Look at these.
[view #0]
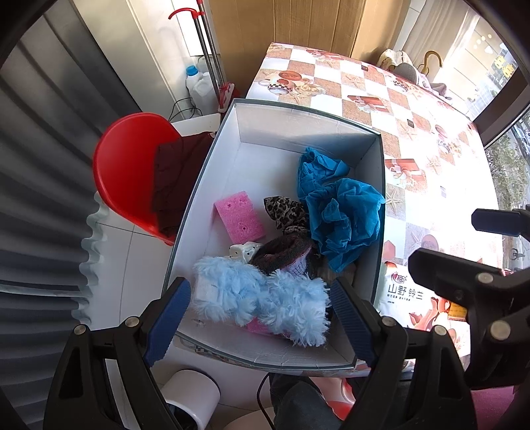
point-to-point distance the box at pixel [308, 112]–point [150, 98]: 101.4 cm
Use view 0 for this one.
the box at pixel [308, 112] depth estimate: 22.7 cm
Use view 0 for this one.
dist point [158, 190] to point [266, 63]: 46.8 cm
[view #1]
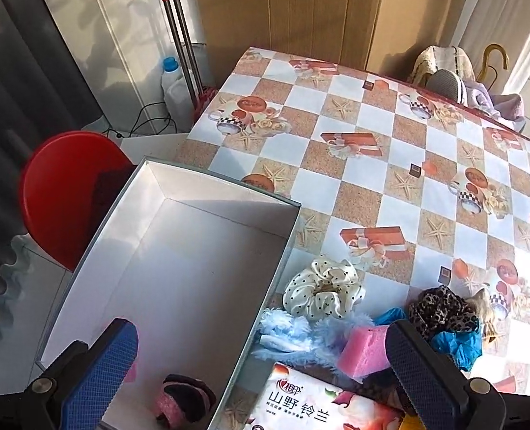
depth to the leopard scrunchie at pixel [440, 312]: 30.7 cm
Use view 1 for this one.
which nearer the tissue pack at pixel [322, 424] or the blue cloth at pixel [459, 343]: the tissue pack
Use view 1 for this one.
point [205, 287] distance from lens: 37.1 cm
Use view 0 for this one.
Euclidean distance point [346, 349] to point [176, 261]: 20.0 cm
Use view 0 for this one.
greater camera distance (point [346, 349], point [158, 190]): point [158, 190]
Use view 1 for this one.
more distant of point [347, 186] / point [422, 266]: point [347, 186]
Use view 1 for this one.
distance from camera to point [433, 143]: 47.7 cm
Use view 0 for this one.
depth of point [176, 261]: 18.8 cm
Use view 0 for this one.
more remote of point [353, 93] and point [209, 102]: point [209, 102]
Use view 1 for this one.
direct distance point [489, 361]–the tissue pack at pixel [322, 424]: 27.4 cm
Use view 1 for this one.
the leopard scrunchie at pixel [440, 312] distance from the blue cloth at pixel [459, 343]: 4.8 cm
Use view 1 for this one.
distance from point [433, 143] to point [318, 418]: 47.6 cm
